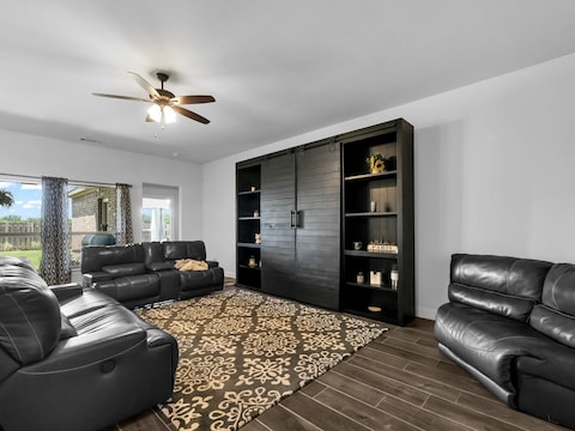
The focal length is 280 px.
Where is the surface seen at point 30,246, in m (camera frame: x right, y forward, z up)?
(-4.51, 5.26, -0.54)

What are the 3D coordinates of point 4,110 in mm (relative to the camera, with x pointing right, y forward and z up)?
(-3823, 4072, 1425)

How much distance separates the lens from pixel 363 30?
2.26 m

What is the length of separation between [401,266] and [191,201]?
5.47 m

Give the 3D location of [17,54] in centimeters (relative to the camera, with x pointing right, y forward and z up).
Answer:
(-245, 273, 147)

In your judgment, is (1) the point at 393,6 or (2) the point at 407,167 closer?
(1) the point at 393,6

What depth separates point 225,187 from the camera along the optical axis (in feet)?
21.7

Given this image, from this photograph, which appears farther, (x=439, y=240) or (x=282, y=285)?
(x=282, y=285)

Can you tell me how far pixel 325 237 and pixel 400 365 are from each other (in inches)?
75.0

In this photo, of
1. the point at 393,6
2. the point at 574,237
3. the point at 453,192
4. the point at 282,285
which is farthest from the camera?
the point at 282,285

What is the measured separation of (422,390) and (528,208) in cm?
214

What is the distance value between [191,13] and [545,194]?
3.56 metres

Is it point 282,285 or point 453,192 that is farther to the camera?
point 282,285

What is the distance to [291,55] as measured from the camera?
8.65 feet

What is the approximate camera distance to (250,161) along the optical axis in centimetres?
511

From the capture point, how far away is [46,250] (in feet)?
17.0

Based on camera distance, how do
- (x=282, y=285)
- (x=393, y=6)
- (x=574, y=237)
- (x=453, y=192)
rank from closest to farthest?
1. (x=393, y=6)
2. (x=574, y=237)
3. (x=453, y=192)
4. (x=282, y=285)

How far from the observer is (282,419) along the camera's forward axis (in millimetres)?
1745

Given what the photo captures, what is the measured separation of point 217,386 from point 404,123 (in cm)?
325

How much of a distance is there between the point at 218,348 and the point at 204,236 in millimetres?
4791

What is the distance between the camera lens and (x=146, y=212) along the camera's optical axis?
6680 mm

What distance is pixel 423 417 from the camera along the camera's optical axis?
170 cm

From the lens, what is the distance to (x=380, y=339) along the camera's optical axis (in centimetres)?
285
